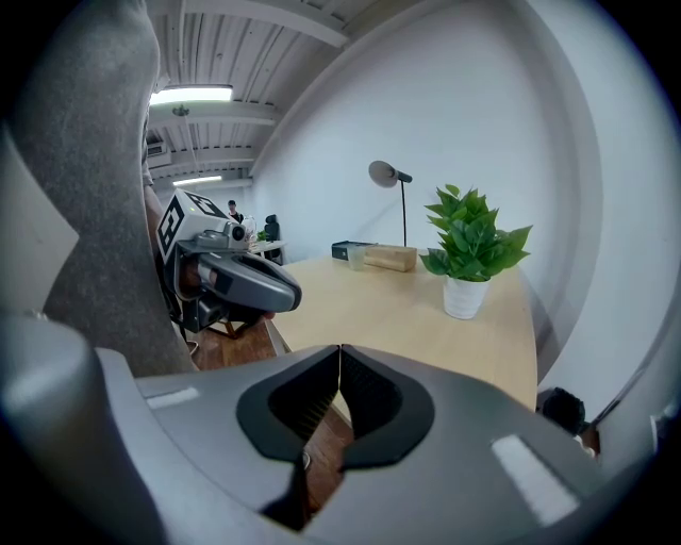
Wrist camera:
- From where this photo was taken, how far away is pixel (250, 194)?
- I'd estimate 3.347 metres.
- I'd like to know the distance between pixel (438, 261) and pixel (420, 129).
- 0.971 metres
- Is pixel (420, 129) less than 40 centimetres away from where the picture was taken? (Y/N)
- N
